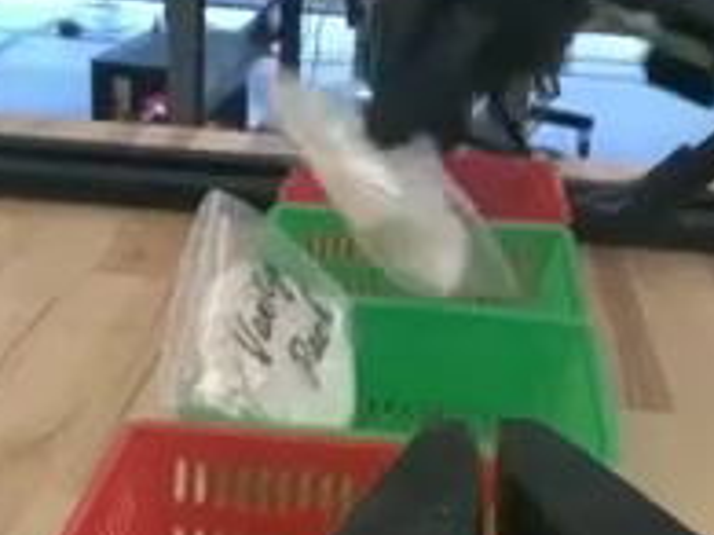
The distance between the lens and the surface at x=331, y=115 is 42 cm.
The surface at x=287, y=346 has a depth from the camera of 44 cm.
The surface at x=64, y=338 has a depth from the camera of 59 cm.
